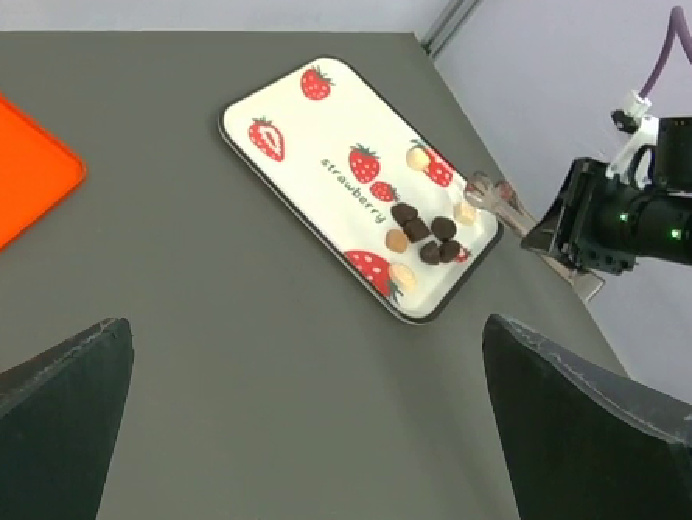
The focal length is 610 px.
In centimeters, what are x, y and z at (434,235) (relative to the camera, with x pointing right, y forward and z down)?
(11.2, 78.9, -3.1)

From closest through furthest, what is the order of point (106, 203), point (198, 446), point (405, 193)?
point (198, 446) → point (106, 203) → point (405, 193)

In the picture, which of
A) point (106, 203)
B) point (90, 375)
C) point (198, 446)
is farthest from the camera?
point (106, 203)

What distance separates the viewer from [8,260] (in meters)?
0.53

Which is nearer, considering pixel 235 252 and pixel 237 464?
pixel 237 464

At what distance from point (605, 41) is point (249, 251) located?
1.836 ft

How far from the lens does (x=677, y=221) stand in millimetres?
504

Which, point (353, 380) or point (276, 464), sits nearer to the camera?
point (276, 464)

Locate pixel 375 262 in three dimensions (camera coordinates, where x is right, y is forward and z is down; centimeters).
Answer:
(3.4, 72.6, 0.3)

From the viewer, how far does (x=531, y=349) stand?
0.12 metres

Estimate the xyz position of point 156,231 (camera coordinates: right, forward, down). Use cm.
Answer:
(-19.5, 61.2, -3.0)

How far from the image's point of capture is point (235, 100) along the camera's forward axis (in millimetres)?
746

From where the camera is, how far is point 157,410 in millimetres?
527

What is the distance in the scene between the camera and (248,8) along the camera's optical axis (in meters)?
0.79

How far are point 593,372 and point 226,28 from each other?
799 millimetres

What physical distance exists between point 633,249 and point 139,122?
52.0cm

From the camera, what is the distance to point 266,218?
68.4cm

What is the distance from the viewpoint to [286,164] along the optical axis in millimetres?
735

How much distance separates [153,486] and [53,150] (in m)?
0.34

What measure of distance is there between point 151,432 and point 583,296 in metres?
0.43

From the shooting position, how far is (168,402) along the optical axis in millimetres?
534

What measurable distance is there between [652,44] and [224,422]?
0.69 meters
